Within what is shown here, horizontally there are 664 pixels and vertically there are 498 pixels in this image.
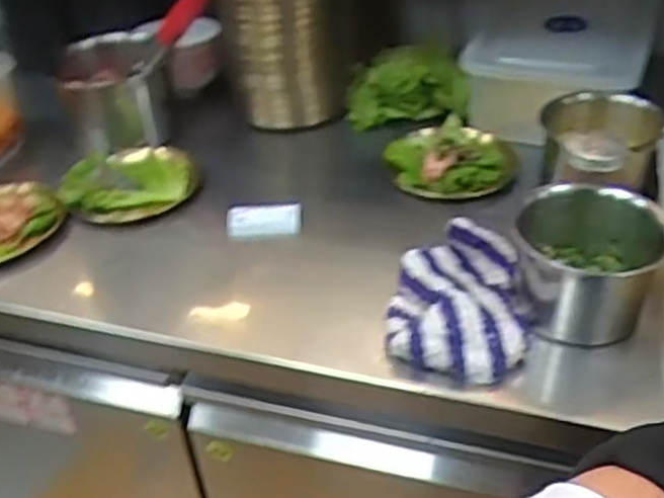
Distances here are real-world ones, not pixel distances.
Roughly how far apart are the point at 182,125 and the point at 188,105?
5.4 centimetres

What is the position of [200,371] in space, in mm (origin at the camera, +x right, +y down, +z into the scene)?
(-133, 125, 731)

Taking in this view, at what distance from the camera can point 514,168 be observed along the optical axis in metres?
0.877

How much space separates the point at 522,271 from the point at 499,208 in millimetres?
197

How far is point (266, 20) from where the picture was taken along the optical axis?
0.948 m

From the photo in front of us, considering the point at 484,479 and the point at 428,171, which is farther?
the point at 428,171

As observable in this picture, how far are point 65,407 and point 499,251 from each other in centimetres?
54.0

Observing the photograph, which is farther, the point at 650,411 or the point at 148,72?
the point at 148,72

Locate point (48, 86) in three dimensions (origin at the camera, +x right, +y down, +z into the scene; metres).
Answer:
(-0.396, -0.227, 0.999)

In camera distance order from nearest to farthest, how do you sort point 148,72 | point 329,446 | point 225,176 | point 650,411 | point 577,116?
1. point 650,411
2. point 329,446
3. point 577,116
4. point 148,72
5. point 225,176

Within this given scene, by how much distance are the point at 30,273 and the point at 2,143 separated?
203 mm

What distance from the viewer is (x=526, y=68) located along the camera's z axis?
1.078 meters

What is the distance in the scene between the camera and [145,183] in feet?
3.118

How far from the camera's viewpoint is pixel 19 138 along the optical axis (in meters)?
1.015

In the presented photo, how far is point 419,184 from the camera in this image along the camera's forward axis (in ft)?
2.960

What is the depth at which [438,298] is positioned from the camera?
693 mm

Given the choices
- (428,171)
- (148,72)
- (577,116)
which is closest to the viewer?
(577,116)

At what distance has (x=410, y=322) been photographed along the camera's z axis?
2.265ft

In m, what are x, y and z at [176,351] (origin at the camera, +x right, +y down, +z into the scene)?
(-0.155, 0.103, 0.721)

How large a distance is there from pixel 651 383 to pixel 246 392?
1.246 ft

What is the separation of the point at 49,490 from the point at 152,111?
64.3 cm

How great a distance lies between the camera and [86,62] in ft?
3.356

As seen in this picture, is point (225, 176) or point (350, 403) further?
point (225, 176)
